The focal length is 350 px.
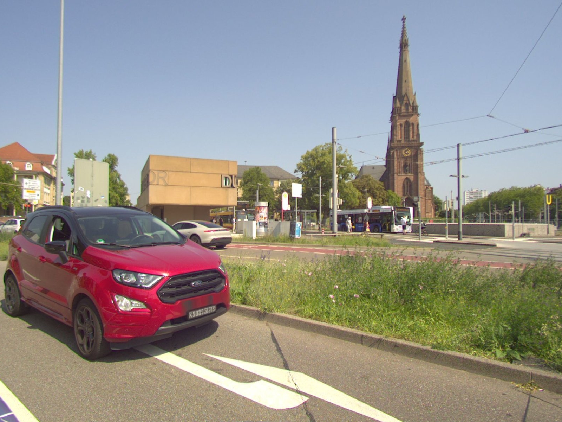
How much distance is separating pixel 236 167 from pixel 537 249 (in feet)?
86.0

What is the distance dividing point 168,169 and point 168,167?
22 centimetres

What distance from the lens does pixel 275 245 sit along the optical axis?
773 inches

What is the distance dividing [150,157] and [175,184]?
3.52 metres

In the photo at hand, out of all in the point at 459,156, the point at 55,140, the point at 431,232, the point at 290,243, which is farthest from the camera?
the point at 431,232

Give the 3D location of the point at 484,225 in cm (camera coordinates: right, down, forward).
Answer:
(2174, 151, 3938)

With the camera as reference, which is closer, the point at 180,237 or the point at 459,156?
the point at 180,237

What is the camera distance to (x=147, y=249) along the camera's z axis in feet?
13.0

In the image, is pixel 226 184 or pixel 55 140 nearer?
pixel 55 140

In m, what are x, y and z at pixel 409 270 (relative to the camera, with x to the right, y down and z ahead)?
(2.23, 1.01, 6.35)

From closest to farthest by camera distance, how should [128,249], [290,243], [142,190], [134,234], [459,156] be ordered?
[128,249] → [134,234] → [290,243] → [459,156] → [142,190]

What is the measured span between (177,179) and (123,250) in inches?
1266

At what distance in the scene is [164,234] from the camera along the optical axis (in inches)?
203

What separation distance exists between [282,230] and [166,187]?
1734 centimetres

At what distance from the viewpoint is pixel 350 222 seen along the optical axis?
126 feet

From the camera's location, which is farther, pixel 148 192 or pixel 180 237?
pixel 148 192

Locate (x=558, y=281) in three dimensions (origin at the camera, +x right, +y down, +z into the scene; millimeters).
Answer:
(4182, 1041, 5646)

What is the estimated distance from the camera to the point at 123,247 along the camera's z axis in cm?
410

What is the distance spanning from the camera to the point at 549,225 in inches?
1591

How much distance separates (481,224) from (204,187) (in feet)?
98.8

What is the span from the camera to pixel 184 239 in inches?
188

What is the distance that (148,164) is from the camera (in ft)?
113

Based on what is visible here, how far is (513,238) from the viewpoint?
1408 inches
